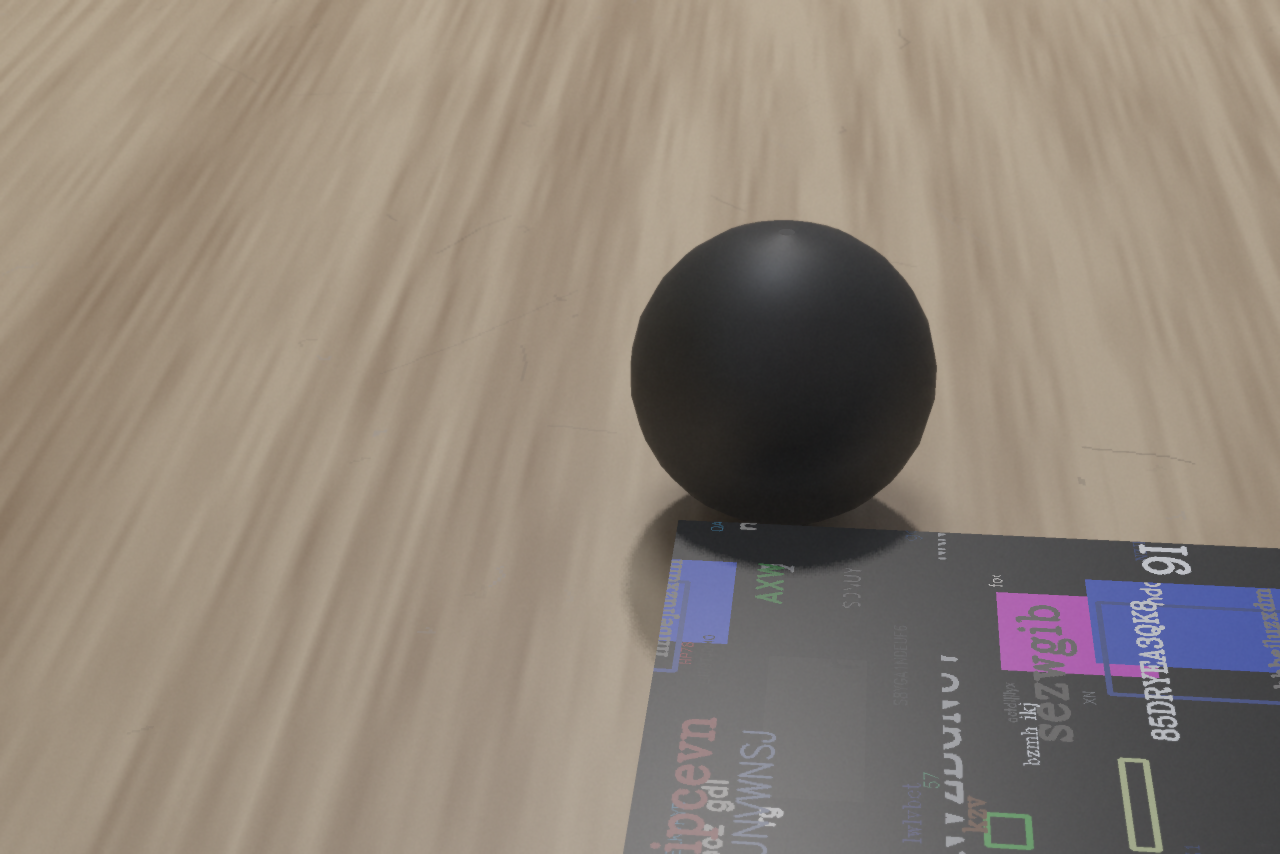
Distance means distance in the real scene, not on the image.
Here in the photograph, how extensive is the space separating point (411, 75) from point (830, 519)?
202mm

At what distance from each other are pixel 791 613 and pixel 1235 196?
18.8 centimetres

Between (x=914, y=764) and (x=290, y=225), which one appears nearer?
(x=914, y=764)

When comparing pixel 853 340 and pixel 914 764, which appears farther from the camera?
pixel 853 340

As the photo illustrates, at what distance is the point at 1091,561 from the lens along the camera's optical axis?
0.294 meters

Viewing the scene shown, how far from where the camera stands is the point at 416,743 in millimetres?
282

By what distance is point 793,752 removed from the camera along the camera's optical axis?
0.259 metres

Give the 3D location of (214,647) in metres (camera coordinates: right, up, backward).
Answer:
(-0.056, -0.029, -0.301)

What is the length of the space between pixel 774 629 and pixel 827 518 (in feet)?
0.136

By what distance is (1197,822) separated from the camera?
24.7 centimetres

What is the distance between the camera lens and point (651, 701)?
0.268m

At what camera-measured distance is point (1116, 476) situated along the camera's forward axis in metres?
0.340

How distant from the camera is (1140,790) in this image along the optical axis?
0.828ft

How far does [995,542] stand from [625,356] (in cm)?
9.4

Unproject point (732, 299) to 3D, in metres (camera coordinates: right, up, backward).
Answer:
(0.012, 0.017, -0.305)

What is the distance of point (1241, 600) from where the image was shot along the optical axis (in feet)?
0.938

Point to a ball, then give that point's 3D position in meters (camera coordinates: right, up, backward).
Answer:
[783,372], at (0.019, 0.007, -0.301)

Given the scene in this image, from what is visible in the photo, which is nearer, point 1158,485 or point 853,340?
point 853,340
